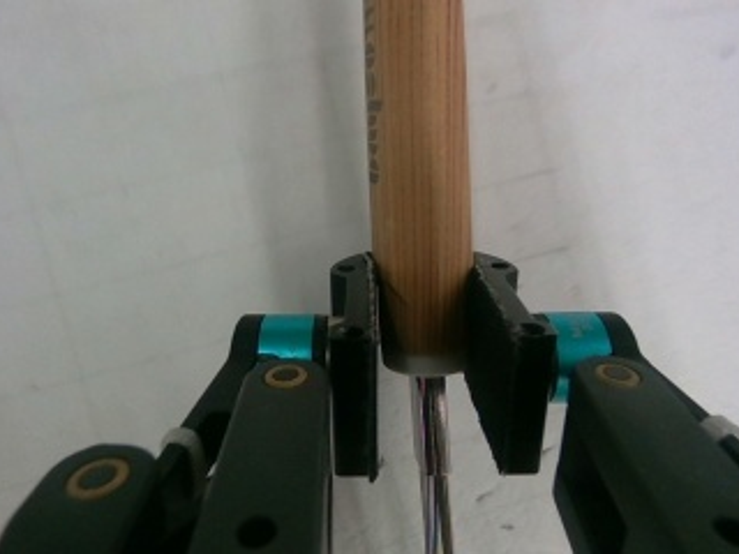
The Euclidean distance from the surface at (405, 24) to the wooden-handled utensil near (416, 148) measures 2.0 centimetres.
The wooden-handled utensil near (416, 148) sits 8.7 centimetres from the camera.
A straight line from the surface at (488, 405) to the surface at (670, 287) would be 7.0 centimetres long.
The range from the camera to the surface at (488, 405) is 8.2 centimetres.
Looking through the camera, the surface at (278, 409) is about 6.2 centimetres away.
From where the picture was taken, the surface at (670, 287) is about 12.2 centimetres away.
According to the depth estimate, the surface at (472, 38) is 11.6 centimetres from the camera.
